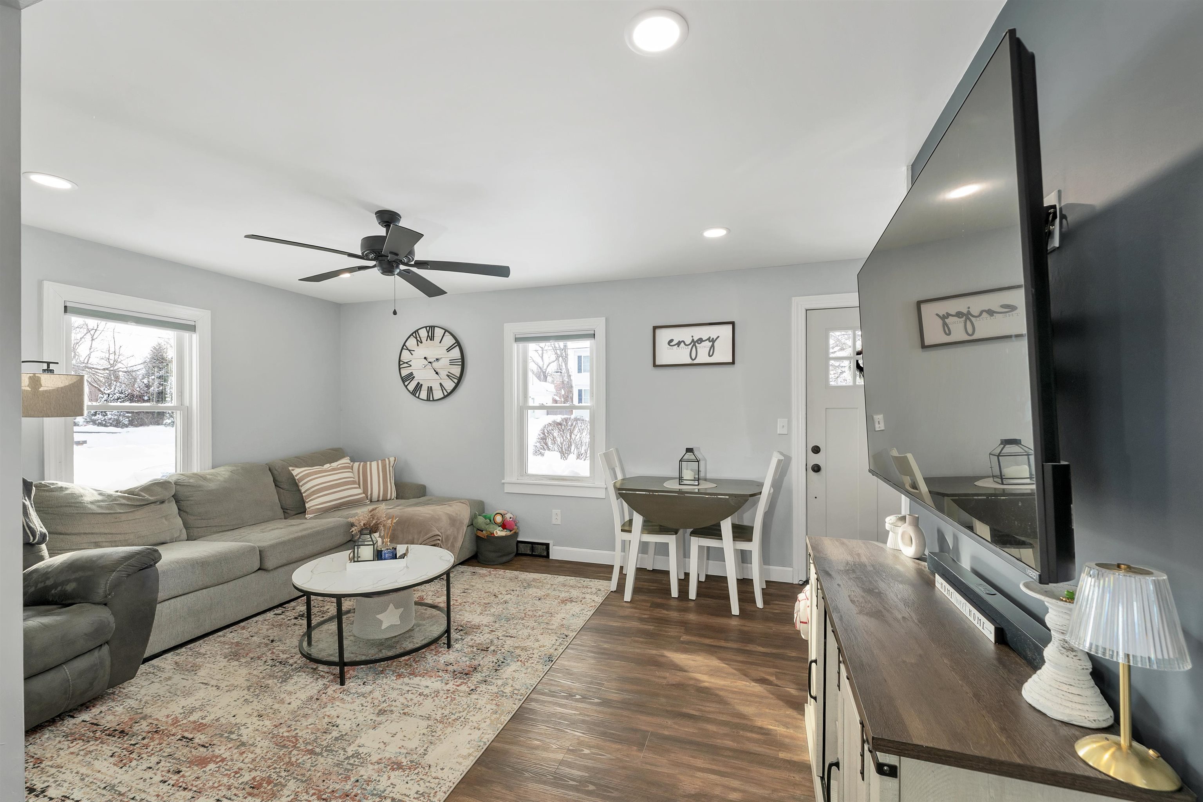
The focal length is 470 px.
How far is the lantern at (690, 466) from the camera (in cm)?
345.7
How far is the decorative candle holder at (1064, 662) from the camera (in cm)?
91.6
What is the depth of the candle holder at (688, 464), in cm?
345.7
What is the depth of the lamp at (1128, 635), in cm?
77.7
